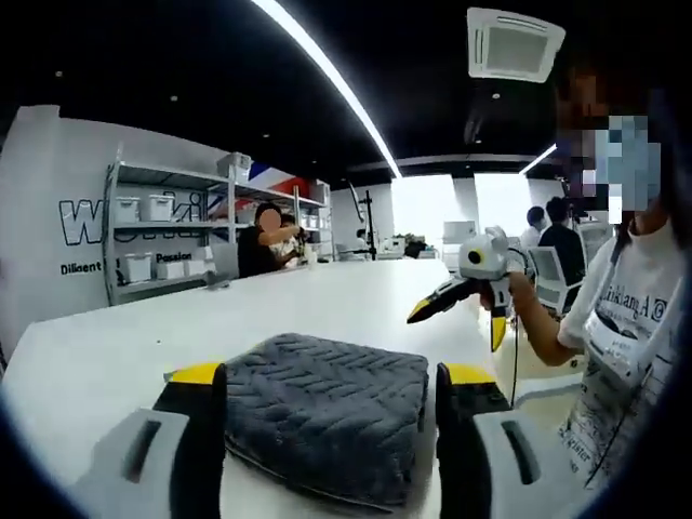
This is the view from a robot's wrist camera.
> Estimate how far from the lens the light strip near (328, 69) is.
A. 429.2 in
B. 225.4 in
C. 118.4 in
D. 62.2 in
D
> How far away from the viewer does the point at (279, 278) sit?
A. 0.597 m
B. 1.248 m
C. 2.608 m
B
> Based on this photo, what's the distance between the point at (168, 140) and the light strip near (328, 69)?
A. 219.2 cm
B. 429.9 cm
A
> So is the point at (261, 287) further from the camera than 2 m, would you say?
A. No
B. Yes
A
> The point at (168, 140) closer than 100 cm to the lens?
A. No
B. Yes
A
